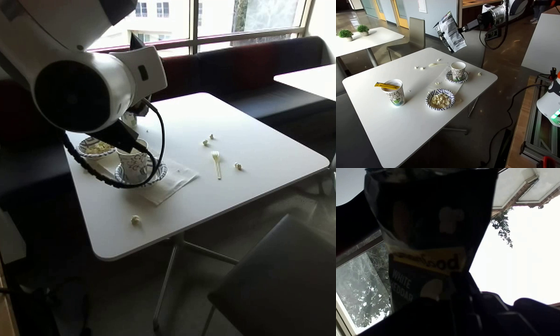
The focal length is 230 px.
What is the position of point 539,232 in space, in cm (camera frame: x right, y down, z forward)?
(66.5, -13.9, 183.5)

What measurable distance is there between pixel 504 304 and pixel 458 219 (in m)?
0.052

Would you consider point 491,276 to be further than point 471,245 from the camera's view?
Yes

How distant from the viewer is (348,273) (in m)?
2.324

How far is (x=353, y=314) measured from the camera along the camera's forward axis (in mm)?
2427

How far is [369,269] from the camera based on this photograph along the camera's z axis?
2274 millimetres

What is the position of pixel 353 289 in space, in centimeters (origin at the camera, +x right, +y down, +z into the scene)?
(-100.5, 39.7, 235.8)

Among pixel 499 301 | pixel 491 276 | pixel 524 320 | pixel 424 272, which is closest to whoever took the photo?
pixel 524 320

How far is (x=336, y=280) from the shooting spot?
2364 mm

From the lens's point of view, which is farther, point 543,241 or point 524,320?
point 543,241

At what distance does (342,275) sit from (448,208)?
98.08 inches

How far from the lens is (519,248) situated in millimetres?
1935

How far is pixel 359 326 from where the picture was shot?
244.8 centimetres

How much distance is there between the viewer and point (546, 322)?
11.4 centimetres

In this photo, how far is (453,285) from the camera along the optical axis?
0.147m

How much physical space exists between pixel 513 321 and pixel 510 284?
1950 millimetres

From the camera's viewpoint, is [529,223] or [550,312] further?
[529,223]

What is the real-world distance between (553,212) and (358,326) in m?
2.153

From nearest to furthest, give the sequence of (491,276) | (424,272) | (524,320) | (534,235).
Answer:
(524,320) → (424,272) → (534,235) → (491,276)

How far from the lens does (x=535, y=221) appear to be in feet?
6.076

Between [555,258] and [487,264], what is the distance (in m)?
0.546

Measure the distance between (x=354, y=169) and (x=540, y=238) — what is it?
5.012ft

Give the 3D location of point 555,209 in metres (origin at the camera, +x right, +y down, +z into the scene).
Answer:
(0.738, -0.293, 1.740)
